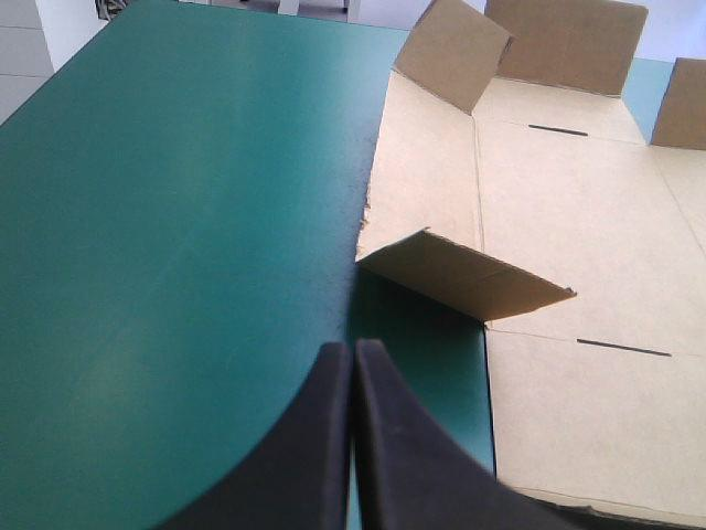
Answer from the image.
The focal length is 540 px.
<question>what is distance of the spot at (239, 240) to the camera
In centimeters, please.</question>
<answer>Roughly 39.8 centimeters from the viewpoint.</answer>
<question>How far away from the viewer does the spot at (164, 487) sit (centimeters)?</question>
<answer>Roughly 26.5 centimeters from the viewpoint.</answer>
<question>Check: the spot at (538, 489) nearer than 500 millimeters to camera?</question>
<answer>Yes.</answer>
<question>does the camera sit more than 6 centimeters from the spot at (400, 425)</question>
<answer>Yes.</answer>
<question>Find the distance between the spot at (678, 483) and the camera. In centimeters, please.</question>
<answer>Around 29.3 centimeters.</answer>
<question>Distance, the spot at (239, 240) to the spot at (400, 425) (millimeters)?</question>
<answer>About 329 millimeters.</answer>
